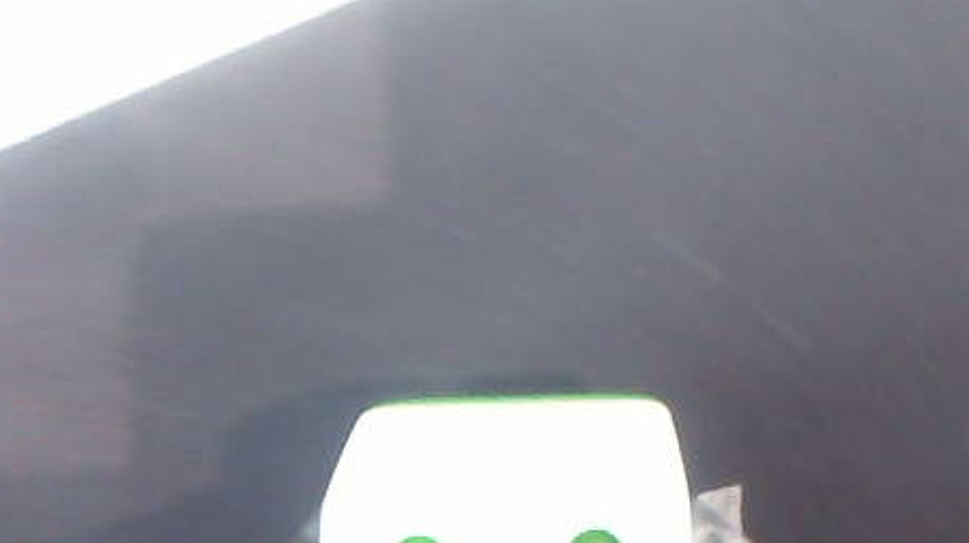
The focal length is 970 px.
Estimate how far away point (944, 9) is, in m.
0.121
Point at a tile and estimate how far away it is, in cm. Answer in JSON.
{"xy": [510, 537], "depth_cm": 8.7}
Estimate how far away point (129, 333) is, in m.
0.112
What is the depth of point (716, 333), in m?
0.121
